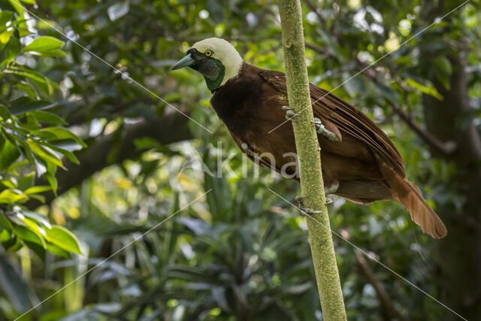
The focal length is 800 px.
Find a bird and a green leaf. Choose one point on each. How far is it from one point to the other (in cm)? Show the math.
Bird: at (334, 123), depth ≈ 92.0 cm
Green leaf: at (58, 134), depth ≈ 92.9 cm
Gap across the image ≈ 31.9 cm
Depth gap = 92.9 - 92.0 = 0.9 cm
Total distance = √(gap across the image² + depth gap²) = √(31.9² + 0.9²) = 31.9 cm
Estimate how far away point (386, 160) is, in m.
0.931
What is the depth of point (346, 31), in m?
1.212
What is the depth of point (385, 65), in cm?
116.3
